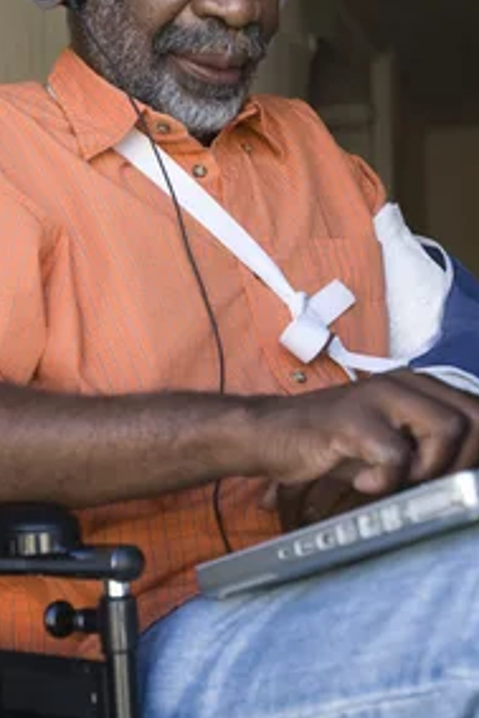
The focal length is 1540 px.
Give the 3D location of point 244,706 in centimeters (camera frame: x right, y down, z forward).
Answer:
(0, 23, 99)

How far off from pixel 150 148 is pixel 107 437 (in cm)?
44

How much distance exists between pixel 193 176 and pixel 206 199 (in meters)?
0.06

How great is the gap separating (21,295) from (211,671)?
35 cm

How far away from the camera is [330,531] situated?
2.89 ft

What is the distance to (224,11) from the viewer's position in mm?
1464

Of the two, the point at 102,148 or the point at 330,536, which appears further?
the point at 102,148

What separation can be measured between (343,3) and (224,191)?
21.1 ft

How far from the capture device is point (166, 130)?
1.43m

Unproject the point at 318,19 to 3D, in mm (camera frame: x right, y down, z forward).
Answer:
(342, -1471, 6853)

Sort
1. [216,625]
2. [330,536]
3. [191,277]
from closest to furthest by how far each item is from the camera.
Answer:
[330,536] → [216,625] → [191,277]

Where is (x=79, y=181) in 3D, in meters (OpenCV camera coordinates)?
(-0.14, -0.15, 1.34)

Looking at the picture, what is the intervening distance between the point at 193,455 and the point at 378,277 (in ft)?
1.87

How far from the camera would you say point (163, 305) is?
4.35ft

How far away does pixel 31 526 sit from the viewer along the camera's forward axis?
991 millimetres

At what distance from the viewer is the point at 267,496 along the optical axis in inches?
45.7

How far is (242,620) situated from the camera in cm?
104

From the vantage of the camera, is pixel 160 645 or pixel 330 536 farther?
pixel 160 645

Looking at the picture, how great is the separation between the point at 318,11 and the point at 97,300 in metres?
5.78

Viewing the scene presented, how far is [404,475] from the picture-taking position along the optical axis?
95cm

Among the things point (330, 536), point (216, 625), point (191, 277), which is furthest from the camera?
point (191, 277)

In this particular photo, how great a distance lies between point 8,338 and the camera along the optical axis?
1.21 m
